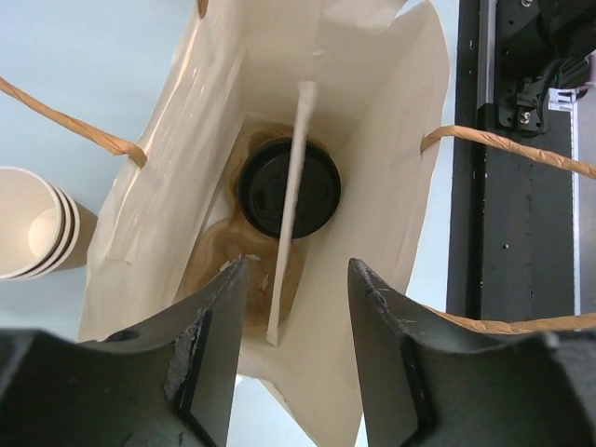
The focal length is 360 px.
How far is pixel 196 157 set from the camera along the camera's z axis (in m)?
0.239

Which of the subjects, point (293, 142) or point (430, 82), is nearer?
point (430, 82)

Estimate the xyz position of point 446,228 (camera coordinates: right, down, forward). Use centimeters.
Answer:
(17.5, 0.2, 43.8)

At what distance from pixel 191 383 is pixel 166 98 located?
12.5cm

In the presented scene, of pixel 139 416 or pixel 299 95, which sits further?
pixel 299 95

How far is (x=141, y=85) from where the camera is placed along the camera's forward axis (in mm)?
422

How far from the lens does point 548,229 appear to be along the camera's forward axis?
1.474ft

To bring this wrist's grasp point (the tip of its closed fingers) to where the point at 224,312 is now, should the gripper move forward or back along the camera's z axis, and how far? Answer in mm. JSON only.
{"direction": "back", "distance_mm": 46}

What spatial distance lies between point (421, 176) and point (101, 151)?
370 millimetres

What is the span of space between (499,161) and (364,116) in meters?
0.264

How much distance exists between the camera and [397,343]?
73 mm

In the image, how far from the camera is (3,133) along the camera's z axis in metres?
0.396

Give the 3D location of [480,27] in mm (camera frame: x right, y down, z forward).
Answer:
(246, -274, 495)

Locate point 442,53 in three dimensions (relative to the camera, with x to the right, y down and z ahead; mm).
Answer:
(65, -80, 166)

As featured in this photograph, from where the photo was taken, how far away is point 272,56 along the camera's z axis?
26.4cm

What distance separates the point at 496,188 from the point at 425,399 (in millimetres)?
457

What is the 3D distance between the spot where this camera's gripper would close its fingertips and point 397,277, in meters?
0.050

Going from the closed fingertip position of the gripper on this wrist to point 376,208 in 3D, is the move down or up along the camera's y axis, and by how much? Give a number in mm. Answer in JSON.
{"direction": "up", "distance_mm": 29}

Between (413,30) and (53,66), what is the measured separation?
0.418m

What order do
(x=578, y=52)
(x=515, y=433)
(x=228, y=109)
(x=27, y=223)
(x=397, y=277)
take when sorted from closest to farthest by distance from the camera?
1. (x=515, y=433)
2. (x=397, y=277)
3. (x=228, y=109)
4. (x=27, y=223)
5. (x=578, y=52)

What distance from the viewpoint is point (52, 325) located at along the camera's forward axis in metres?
0.372

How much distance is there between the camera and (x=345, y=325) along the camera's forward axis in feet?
0.721

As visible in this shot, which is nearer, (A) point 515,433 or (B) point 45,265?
(A) point 515,433

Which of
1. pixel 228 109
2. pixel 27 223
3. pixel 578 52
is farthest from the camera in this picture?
pixel 578 52

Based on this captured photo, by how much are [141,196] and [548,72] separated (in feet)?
1.672

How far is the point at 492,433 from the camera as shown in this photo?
0.144 ft

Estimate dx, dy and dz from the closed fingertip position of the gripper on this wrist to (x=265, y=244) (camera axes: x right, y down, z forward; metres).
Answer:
(-0.035, 0.001, 0.232)
